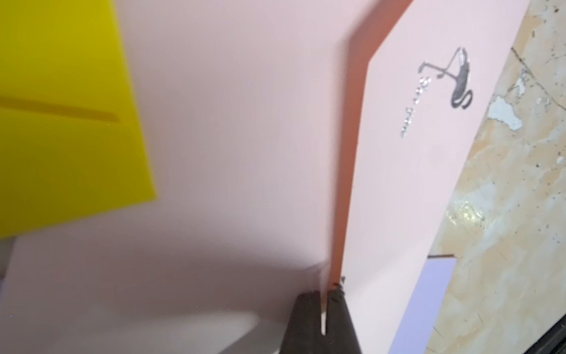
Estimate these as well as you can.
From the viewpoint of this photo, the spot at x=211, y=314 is 9 cm away.
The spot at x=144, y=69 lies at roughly 6 cm from the camera.
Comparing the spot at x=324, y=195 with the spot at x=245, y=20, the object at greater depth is the spot at x=324, y=195.
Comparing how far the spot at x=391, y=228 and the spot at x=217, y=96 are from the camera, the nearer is the spot at x=217, y=96.
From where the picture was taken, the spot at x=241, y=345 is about 10 cm away.
